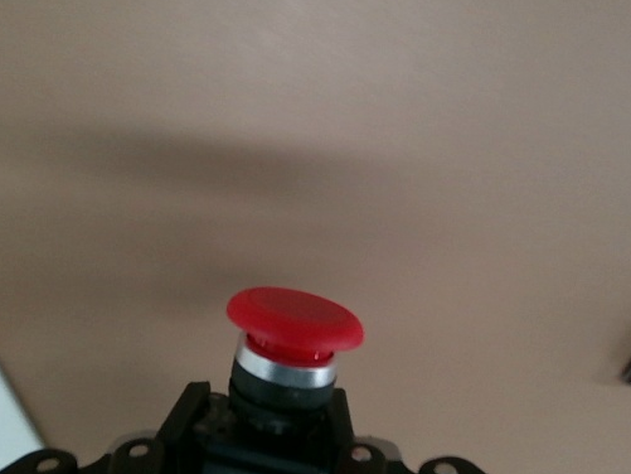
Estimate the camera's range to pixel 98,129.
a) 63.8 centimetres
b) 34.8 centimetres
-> b) 34.8 centimetres
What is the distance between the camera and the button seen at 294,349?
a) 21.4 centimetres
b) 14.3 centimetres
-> b) 14.3 centimetres
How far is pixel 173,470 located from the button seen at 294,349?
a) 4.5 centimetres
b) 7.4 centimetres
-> a) 4.5 centimetres
